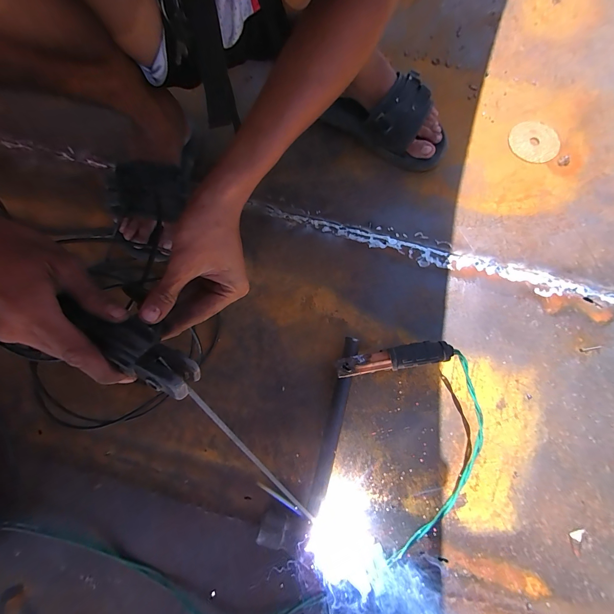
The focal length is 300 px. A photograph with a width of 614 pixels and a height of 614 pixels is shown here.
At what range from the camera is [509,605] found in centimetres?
36.3

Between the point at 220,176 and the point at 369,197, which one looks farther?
the point at 369,197

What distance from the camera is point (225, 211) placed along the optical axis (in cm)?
25.5

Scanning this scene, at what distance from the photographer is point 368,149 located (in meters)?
0.508

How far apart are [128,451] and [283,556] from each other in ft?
0.783

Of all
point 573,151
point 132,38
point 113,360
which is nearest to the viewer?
point 113,360

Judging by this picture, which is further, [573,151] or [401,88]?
[573,151]

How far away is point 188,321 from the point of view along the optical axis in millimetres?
268

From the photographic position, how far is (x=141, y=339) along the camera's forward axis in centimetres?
23.1

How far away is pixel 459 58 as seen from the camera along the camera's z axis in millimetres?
556

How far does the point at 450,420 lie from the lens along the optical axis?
41.4 centimetres

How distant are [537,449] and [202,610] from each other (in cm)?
46.8

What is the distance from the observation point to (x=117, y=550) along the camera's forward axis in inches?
14.46

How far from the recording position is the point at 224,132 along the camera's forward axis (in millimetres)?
539

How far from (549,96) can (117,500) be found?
933mm

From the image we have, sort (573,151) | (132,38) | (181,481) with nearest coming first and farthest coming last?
(132,38) → (181,481) → (573,151)

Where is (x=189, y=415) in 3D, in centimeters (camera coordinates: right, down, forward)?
(-16.0, 14.7, 40.7)

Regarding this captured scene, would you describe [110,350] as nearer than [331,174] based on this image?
Yes

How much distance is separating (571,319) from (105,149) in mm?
788

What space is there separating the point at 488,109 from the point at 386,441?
0.589 m

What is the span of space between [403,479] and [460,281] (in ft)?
0.964

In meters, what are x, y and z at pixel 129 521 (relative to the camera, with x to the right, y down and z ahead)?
(-0.223, 0.269, 0.376)

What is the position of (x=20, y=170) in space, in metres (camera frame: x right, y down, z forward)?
(-0.479, -0.229, 0.500)
